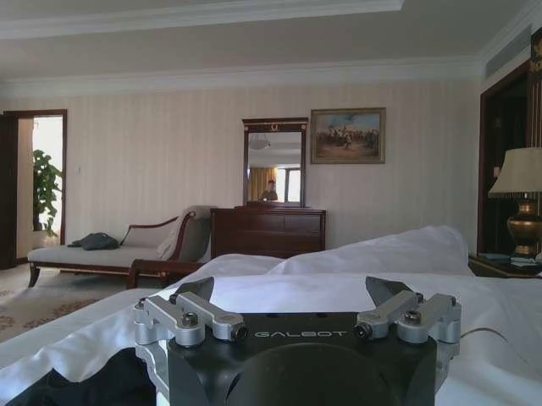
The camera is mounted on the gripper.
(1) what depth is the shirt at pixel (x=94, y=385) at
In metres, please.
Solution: Maybe 0.431 m.
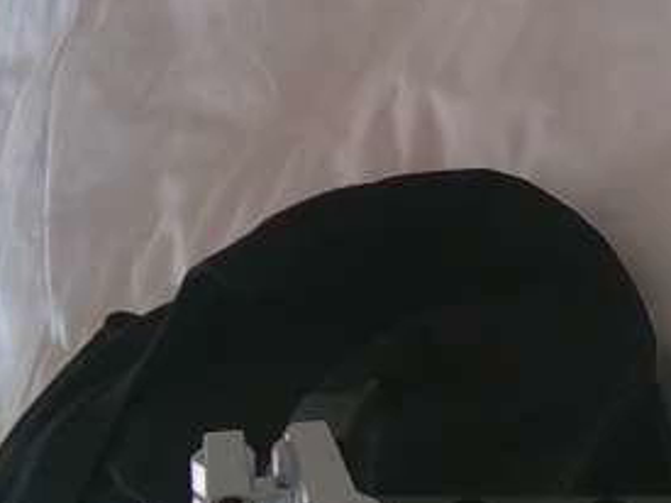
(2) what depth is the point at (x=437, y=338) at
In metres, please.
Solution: Maybe 0.279 m.
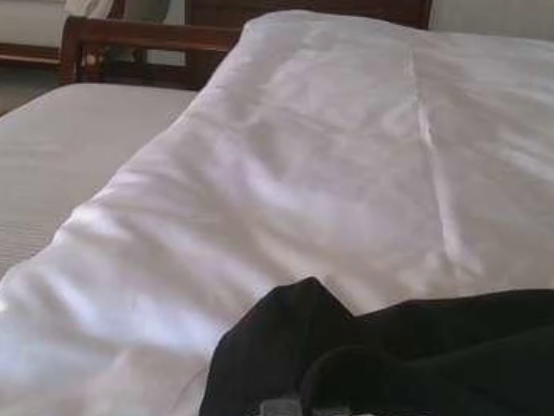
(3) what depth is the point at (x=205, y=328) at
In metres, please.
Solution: Maybe 0.327 m.
